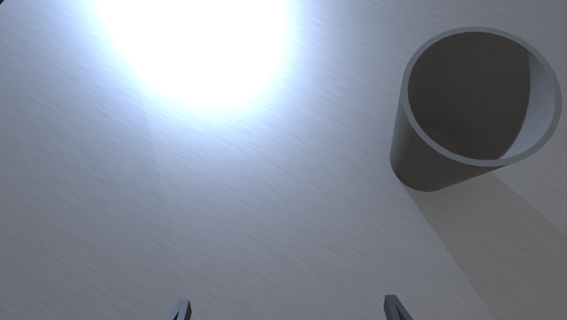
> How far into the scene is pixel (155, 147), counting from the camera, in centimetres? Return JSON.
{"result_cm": 30.3}
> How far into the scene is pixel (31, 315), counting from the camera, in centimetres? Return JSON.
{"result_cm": 27.6}
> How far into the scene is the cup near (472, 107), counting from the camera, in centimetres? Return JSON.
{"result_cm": 23.9}
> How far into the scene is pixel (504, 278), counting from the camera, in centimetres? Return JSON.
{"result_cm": 25.0}
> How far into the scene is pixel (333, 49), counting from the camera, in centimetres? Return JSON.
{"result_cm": 31.2}
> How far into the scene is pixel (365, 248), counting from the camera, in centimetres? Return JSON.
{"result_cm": 26.5}
